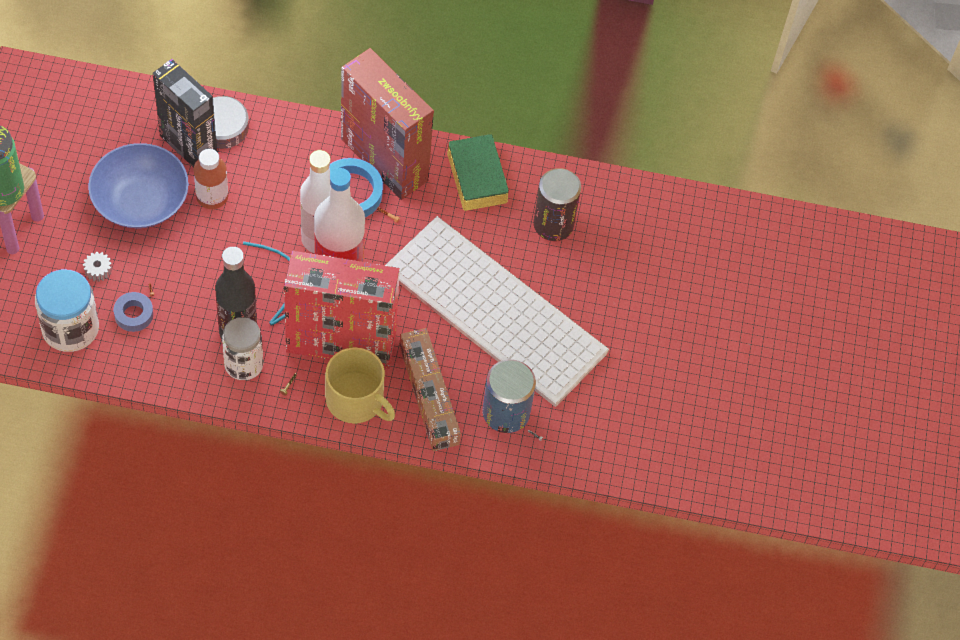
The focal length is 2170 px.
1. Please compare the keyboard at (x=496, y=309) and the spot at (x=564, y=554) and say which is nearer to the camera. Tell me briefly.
I'd say the keyboard at (x=496, y=309).
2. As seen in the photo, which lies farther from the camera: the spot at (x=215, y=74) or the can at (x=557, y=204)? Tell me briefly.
Farther: the spot at (x=215, y=74)
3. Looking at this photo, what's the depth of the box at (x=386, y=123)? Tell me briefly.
The camera is 11.1 feet from the box at (x=386, y=123).
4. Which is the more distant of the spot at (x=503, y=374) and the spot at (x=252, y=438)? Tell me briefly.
My answer is the spot at (x=252, y=438).
